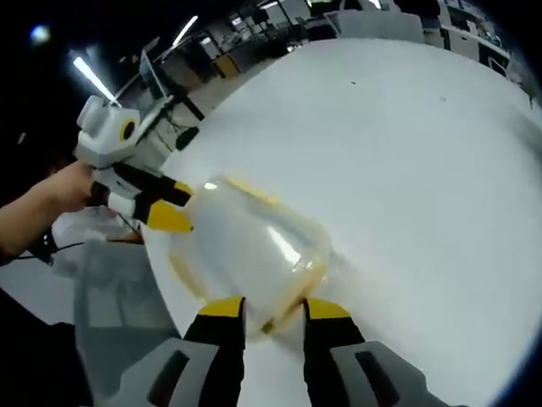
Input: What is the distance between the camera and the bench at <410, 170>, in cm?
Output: 18.6cm
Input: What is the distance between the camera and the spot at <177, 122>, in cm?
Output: 89.6cm
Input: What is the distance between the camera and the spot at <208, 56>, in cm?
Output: 372.1cm
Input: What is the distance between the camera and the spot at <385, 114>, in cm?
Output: 24.8cm
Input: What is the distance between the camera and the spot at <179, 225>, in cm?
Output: 17.2cm
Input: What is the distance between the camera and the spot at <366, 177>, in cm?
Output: 21.3cm
